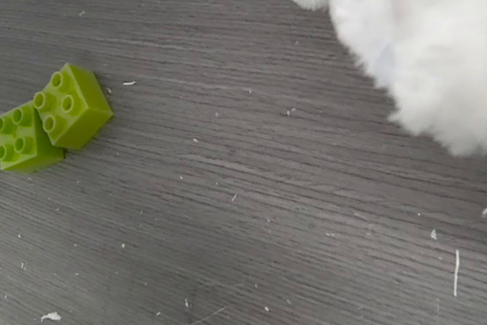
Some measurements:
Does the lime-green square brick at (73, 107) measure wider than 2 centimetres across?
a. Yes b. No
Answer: a
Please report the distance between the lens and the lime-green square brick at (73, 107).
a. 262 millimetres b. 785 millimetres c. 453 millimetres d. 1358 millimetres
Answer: a
